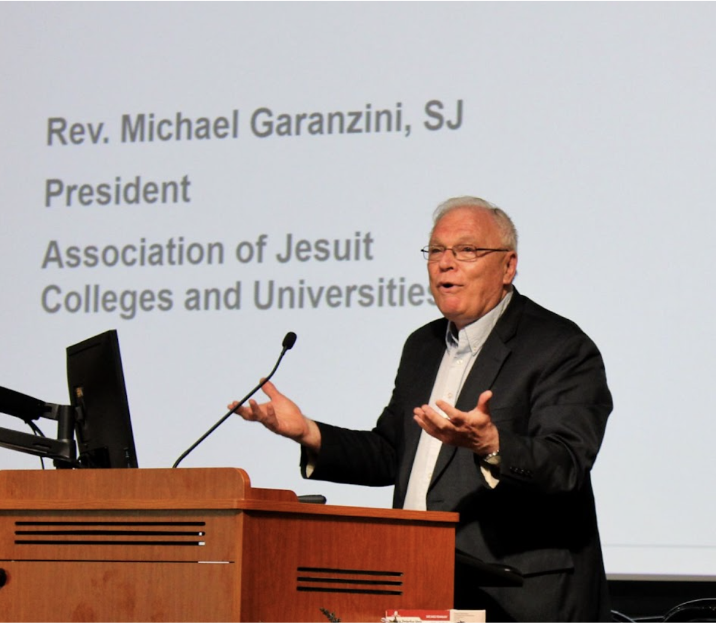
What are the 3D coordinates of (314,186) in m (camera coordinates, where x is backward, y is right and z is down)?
(-8.72, -0.16, -0.46)

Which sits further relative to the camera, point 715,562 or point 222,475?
point 715,562

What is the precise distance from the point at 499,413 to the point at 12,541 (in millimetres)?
1472

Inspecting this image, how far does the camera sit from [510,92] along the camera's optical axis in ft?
27.4

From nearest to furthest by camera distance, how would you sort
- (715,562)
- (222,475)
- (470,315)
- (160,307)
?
1. (222,475)
2. (470,315)
3. (715,562)
4. (160,307)

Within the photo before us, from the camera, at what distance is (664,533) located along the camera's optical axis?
7.54 m

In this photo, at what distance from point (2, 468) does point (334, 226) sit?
5.17ft

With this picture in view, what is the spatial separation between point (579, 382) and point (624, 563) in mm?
2135

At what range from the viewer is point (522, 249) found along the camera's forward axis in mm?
8094

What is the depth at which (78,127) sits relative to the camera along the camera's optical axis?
937 cm

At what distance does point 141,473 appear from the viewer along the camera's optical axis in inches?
171

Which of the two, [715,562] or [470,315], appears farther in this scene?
[715,562]

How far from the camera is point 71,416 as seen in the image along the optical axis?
5.86 metres

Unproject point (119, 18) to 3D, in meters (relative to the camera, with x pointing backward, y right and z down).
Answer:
(-9.45, -0.94, -1.15)

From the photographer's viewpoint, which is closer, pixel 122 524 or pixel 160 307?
pixel 122 524

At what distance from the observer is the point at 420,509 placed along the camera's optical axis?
5.86m

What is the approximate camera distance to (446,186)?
840 centimetres

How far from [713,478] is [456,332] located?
1453 mm

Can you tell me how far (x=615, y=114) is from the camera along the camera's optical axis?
26.6 feet

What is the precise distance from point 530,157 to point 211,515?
4239 mm

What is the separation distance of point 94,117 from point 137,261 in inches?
28.4

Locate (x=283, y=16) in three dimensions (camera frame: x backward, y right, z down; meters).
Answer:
(-9.03, -0.28, -1.11)

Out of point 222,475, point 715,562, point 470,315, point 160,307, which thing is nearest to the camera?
point 222,475
